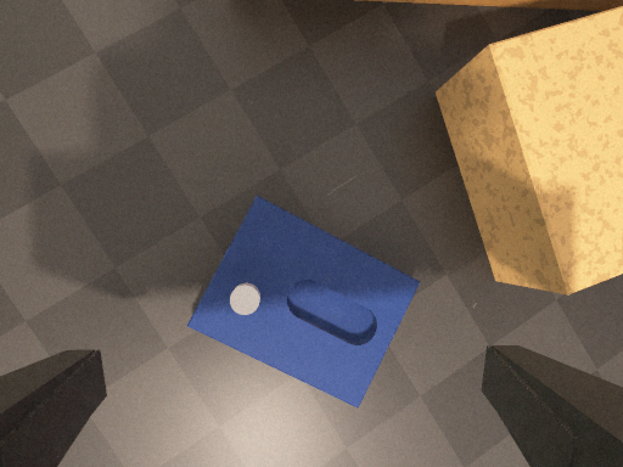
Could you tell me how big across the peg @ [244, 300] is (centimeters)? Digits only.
1
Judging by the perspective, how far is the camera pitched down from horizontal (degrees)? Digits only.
83
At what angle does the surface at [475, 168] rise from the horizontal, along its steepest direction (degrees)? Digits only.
90
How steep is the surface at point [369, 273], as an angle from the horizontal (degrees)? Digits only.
0
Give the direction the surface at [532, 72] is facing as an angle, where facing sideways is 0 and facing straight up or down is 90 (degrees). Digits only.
90
